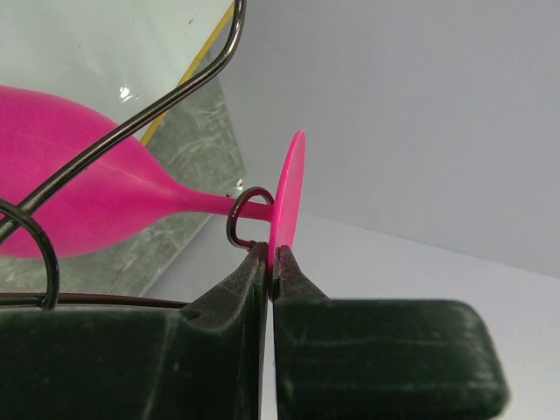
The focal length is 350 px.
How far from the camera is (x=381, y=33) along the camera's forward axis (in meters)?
0.42

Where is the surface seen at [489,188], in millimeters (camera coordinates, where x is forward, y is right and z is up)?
(474, 282, 26)

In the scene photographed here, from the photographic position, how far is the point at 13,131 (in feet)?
0.42

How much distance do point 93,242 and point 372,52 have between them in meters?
0.41

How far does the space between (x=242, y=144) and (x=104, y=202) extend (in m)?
0.54

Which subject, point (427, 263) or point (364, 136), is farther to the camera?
point (427, 263)

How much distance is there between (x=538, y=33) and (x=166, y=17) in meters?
0.37

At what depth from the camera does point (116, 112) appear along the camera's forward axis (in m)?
0.31

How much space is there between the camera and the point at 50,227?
0.445 feet

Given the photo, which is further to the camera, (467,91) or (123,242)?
(123,242)

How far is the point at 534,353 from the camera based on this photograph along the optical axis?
1.445 ft

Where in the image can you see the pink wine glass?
(95,192)

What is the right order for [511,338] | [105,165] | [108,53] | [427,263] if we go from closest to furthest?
[105,165], [108,53], [511,338], [427,263]

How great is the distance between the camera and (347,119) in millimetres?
517

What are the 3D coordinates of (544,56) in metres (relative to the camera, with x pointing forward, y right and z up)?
(0.354, 0.269, 0.157)

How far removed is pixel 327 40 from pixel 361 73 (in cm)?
6.3

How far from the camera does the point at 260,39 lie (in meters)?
0.50

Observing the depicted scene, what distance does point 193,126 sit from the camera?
56.4 cm
